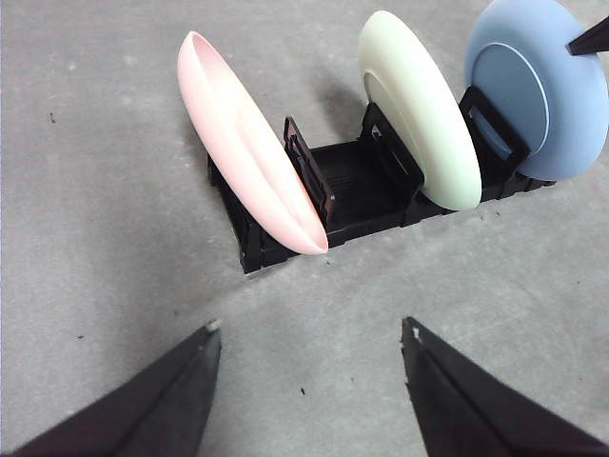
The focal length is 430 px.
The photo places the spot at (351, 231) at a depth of four hundred twenty-six millimetres.
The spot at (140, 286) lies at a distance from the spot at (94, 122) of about two hundred four millimetres.
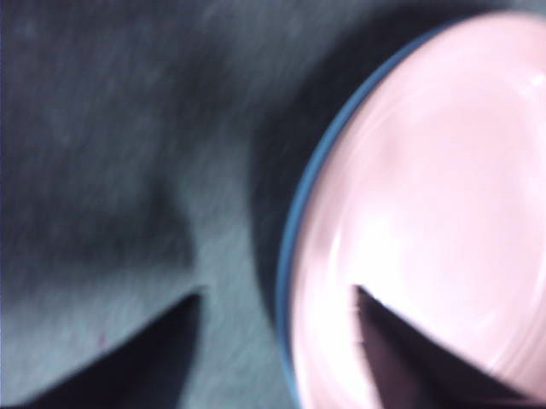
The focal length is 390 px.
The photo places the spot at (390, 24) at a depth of one hundred fifty-three millimetres.
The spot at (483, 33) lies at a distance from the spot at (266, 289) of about one hundred twenty-one millimetres.
